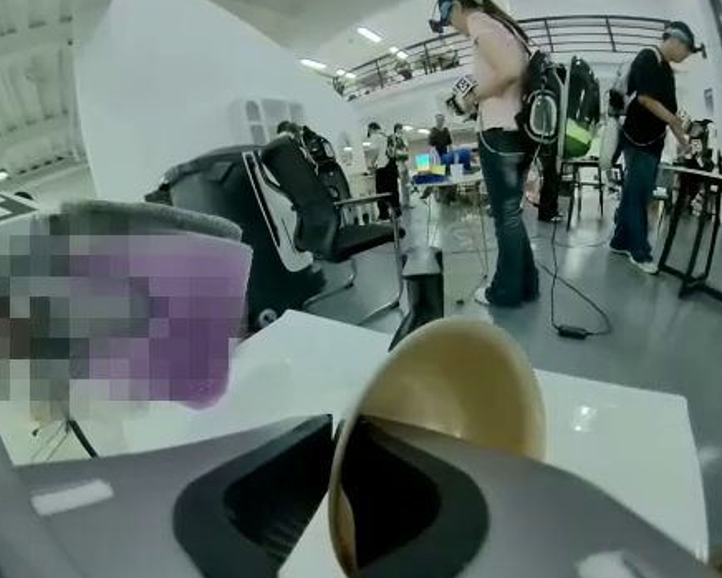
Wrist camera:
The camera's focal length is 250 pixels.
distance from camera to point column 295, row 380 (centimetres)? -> 39.0
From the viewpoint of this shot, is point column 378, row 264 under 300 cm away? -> Yes.
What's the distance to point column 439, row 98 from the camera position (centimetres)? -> 442.6
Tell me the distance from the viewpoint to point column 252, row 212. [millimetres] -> 1286
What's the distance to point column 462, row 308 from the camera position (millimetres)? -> 1408
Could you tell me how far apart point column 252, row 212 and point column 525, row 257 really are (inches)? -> 59.0
